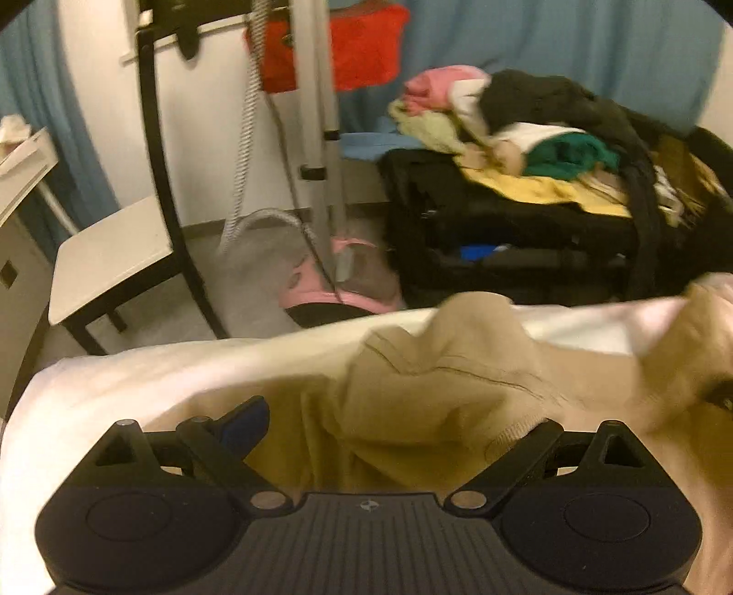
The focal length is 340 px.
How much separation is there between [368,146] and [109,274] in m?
0.689

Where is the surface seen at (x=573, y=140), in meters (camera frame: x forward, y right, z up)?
(0.600, 0.463, 0.402)

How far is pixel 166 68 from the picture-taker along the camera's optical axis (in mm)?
767

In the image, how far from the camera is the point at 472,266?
0.665 m

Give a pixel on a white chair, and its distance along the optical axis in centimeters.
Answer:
(110,256), 61.7 centimeters

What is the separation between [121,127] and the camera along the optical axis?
2.893ft

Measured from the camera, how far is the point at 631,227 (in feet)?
1.963

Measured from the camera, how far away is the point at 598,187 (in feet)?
2.125

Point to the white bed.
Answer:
[138, 371]

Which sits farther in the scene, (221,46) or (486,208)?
(221,46)

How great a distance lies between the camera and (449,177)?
25.96 inches

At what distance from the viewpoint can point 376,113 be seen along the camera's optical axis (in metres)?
0.894

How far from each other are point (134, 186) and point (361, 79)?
1069mm

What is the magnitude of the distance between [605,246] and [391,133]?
1.972 ft

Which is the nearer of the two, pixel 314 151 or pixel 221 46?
pixel 314 151

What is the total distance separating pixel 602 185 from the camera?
0.658 metres

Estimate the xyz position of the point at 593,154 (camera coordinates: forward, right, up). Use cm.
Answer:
(61.3, 52.9, 38.4)

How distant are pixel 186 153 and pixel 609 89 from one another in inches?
62.74

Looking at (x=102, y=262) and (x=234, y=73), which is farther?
(x=234, y=73)
